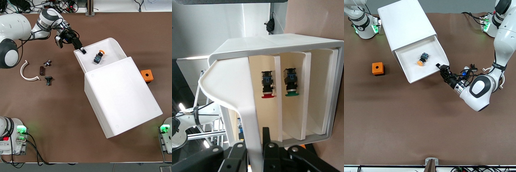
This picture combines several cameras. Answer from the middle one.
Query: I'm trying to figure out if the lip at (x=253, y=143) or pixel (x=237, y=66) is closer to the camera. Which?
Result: The lip at (x=253, y=143).
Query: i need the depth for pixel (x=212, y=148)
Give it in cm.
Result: Around 11 centimetres.
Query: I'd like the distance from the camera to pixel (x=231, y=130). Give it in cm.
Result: Around 32 centimetres.
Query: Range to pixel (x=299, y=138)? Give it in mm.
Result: Around 392 millimetres.
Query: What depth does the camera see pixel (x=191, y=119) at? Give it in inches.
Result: Around 27 inches.
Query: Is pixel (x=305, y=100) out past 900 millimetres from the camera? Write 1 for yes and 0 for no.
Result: 0
